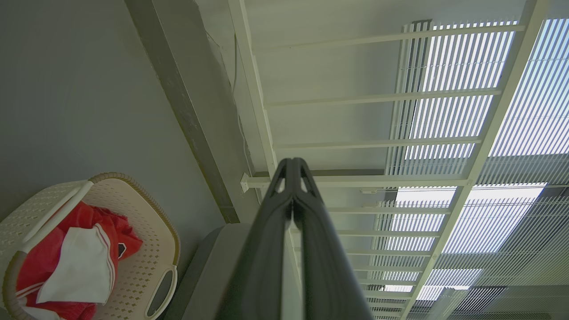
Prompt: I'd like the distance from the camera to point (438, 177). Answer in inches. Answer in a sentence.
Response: The range from the camera to point (438, 177) is 35.9 inches.

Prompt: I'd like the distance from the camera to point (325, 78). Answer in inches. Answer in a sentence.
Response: The range from the camera to point (325, 78) is 37.4 inches.

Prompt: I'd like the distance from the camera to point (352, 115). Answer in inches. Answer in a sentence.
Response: The range from the camera to point (352, 115) is 40.7 inches.

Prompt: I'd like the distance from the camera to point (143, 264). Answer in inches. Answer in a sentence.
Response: The range from the camera to point (143, 264) is 18.4 inches.

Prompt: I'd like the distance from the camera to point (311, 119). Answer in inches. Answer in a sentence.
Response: The range from the camera to point (311, 119) is 42.4 inches.

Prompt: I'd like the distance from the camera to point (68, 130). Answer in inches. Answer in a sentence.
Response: The range from the camera to point (68, 130) is 15.7 inches.

